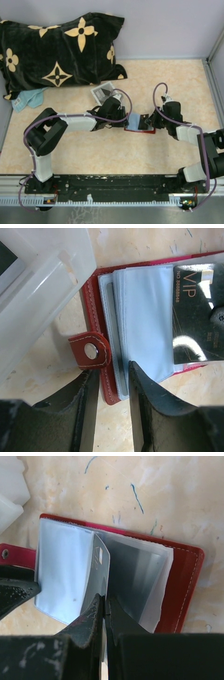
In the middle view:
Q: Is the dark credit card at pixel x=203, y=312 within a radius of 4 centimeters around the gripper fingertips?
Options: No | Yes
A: No
